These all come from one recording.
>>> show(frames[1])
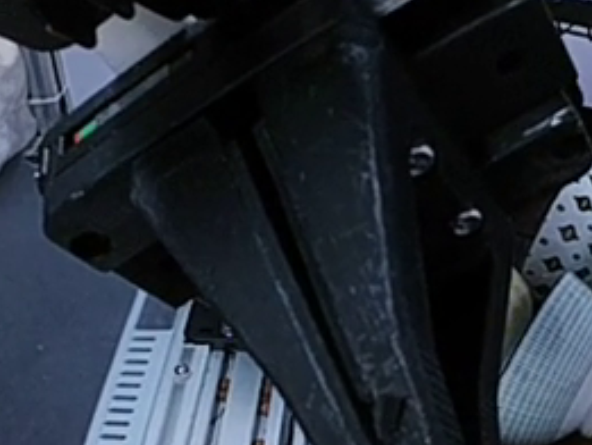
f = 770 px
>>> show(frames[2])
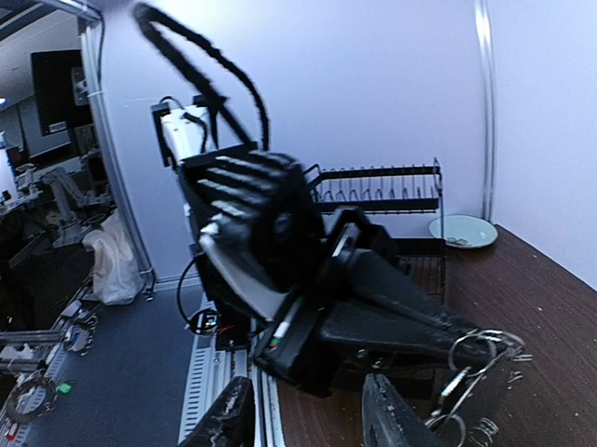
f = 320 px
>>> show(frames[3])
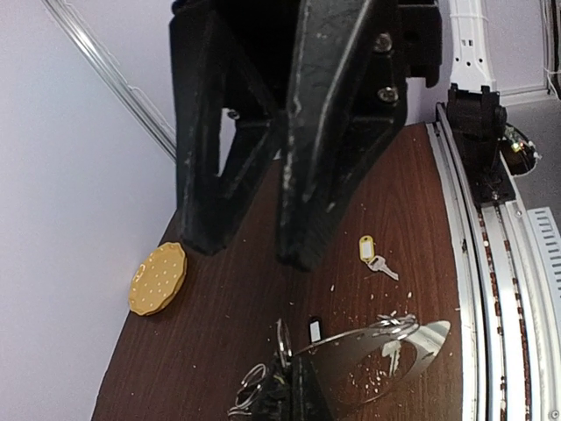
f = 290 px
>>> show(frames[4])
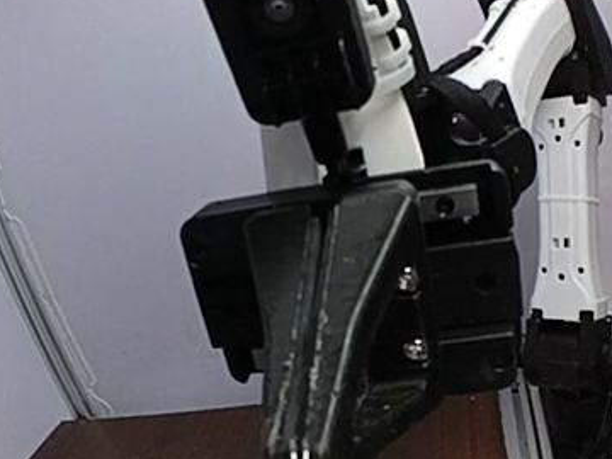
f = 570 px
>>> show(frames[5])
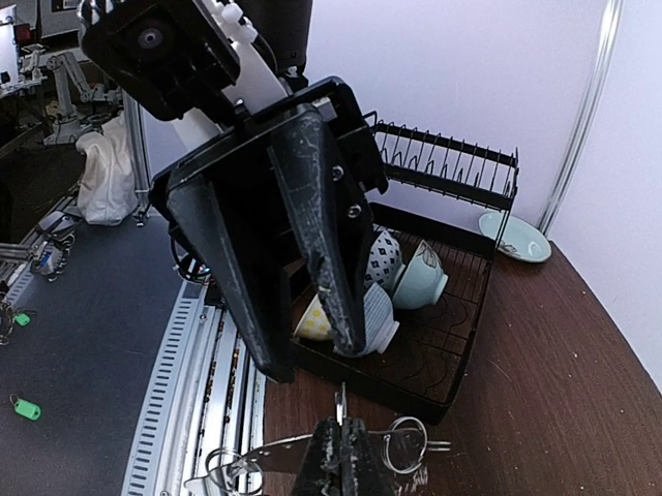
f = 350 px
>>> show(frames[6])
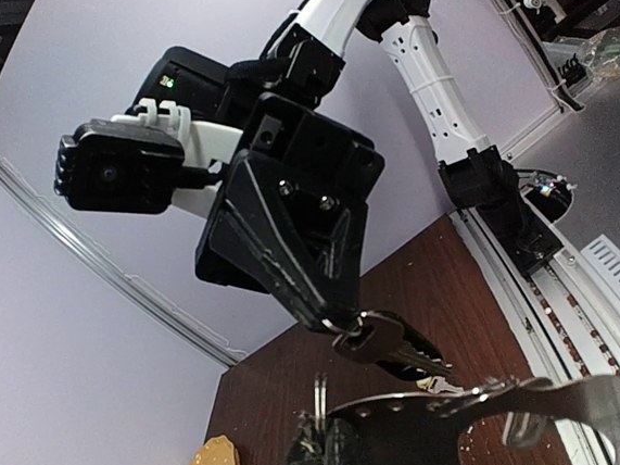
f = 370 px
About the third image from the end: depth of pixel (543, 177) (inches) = 18.4
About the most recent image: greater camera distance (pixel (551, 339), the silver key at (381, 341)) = pixel (551, 339)
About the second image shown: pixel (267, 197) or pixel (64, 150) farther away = pixel (64, 150)
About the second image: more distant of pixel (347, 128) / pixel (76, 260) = pixel (76, 260)
